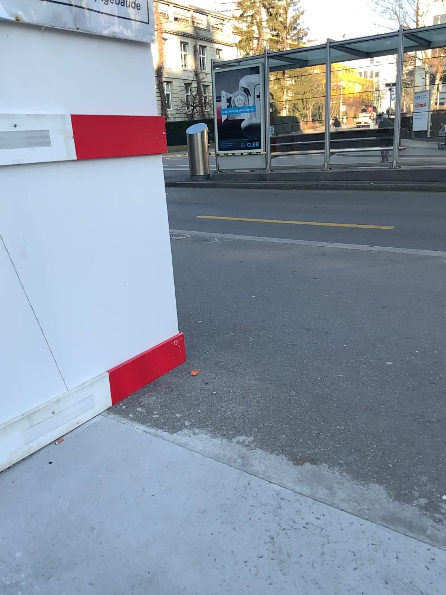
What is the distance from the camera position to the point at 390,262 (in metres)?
4.09

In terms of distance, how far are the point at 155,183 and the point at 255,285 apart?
5.48 ft

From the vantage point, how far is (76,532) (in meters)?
1.33

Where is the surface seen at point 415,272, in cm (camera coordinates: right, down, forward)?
(148, -15, 378)

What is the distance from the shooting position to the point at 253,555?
4.04ft

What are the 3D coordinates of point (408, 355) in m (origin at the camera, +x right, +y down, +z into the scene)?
(0.88, 0.31, 2.34)

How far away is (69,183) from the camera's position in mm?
1701

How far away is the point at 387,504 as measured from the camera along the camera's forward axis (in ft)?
4.52

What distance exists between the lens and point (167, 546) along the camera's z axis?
1.27 meters

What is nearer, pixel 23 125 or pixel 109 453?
pixel 23 125

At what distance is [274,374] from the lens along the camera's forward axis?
7.27 feet

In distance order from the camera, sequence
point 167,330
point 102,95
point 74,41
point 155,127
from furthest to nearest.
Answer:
1. point 167,330
2. point 155,127
3. point 102,95
4. point 74,41

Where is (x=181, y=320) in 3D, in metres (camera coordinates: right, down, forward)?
(-0.25, 0.18, 2.96)

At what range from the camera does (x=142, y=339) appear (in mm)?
2115

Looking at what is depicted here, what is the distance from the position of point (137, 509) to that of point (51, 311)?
0.71m

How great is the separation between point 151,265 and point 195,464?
868mm

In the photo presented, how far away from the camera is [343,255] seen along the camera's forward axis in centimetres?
438

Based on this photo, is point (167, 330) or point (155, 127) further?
point (167, 330)

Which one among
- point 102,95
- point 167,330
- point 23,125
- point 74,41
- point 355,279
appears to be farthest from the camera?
point 355,279

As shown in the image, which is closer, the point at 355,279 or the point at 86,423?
the point at 86,423

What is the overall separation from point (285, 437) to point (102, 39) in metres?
1.53

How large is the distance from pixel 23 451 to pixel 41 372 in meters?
0.26

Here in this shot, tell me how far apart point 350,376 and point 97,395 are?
1075 millimetres
